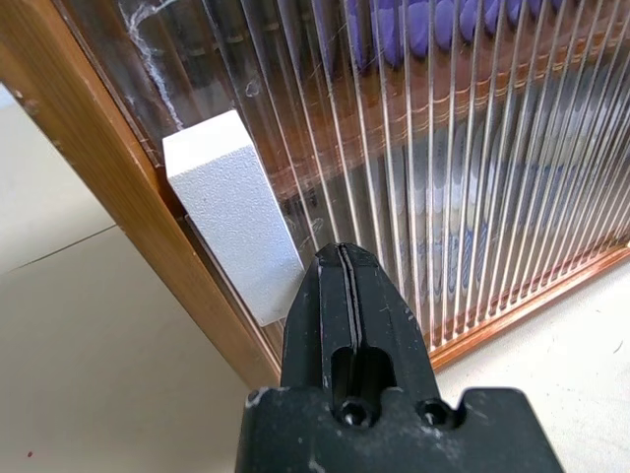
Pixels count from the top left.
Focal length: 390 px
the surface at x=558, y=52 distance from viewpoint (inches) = 4
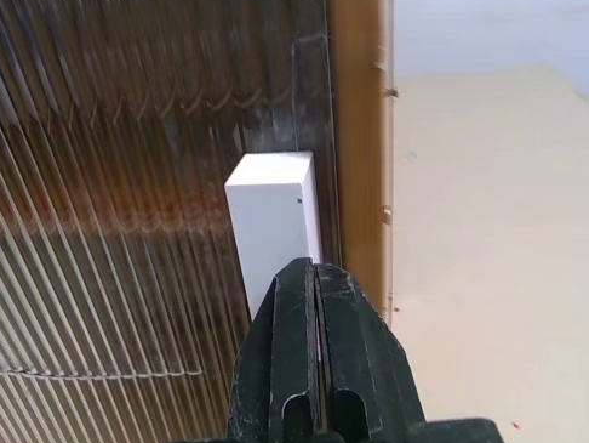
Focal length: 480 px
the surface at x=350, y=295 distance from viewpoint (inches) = 4
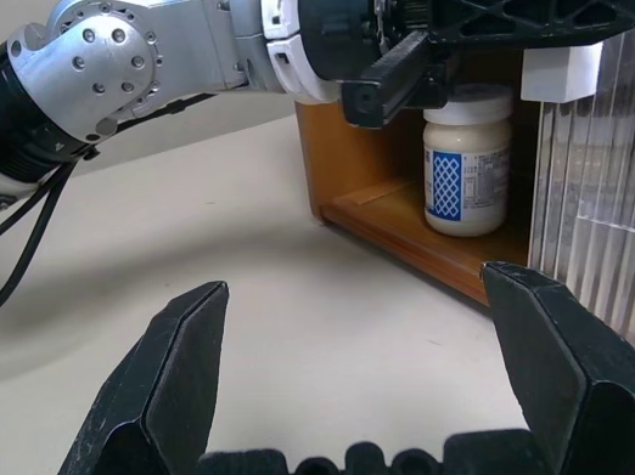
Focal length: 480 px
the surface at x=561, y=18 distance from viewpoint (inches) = 5
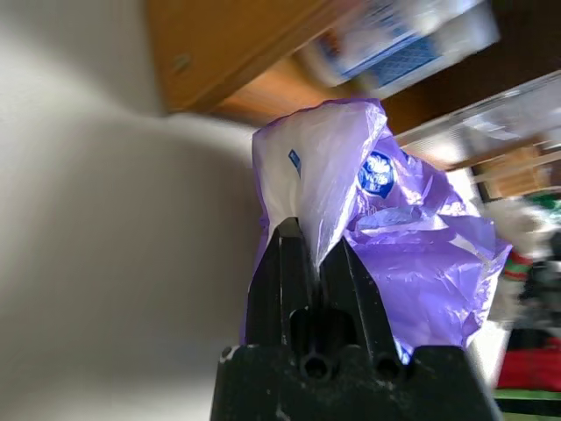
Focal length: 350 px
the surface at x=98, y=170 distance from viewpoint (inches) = 5
